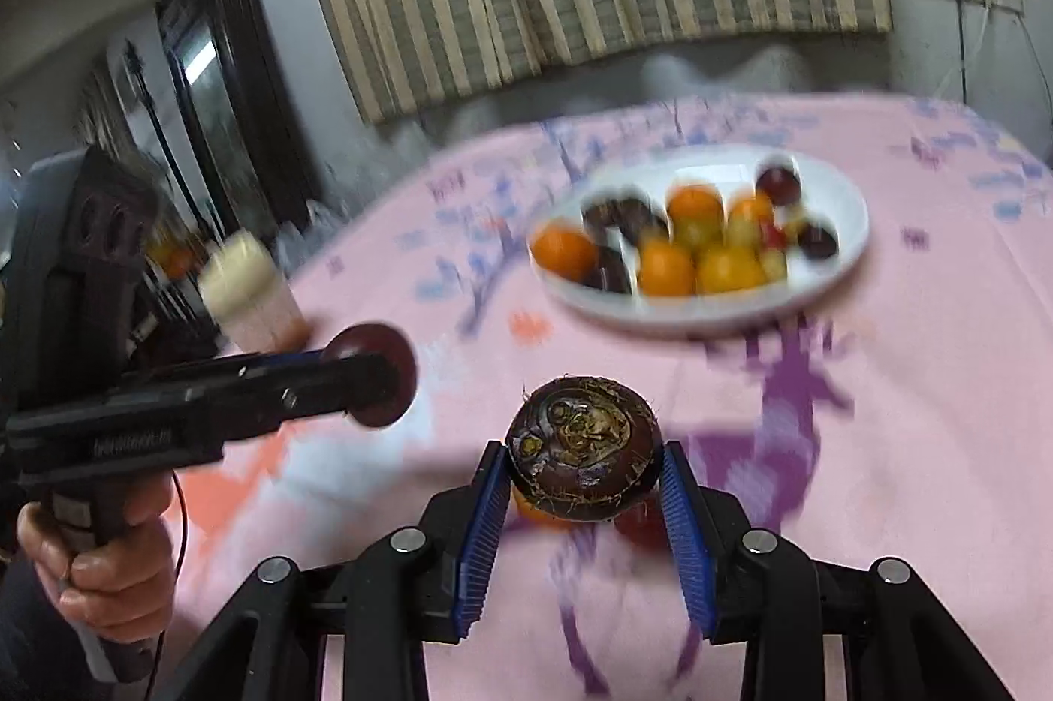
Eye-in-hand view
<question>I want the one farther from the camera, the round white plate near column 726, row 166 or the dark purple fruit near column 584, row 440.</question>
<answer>the round white plate</answer>
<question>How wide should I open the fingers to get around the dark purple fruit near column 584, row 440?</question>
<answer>40 millimetres</answer>
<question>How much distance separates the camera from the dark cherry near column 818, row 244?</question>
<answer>265 millimetres</answer>
